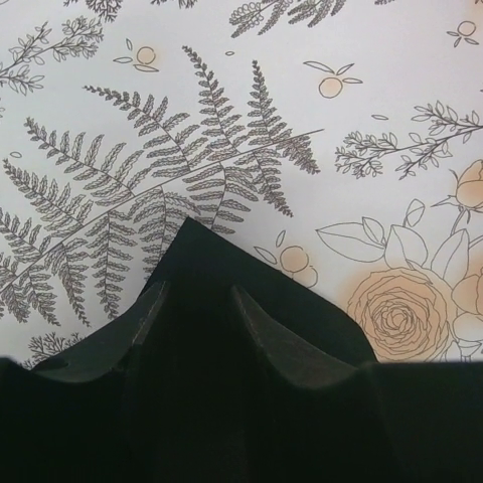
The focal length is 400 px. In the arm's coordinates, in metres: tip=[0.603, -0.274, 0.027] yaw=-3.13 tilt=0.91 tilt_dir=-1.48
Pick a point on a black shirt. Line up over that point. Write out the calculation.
Black shirt: at (195, 252)
Going straight down, the gripper lands at: (198, 292)
Gap right in the picture ≈ -0.001 m
Gap up in the picture ≈ 0.015 m
Picture right, in the arm's axes = (cos(yaw), sin(yaw)) = (cos(-3.13), sin(-3.13)) = (-1.000, -0.012)
Picture up, in the arm's axes = (-sin(yaw), cos(yaw)) = (0.012, -1.000)
Move = gap right × picture right + gap up × picture up = -0.001 × (-1.000, -0.012) + 0.015 × (0.012, -1.000) = (0.001, -0.015) m
New position = tip + move = (0.603, -0.274) + (0.001, -0.015) = (0.604, -0.289) m
Distance to move = √(0.001² + (-0.015)²) = 0.015 m
Lined up to begin with (within 0.02 m)? 0.015 < 0.02, so yes
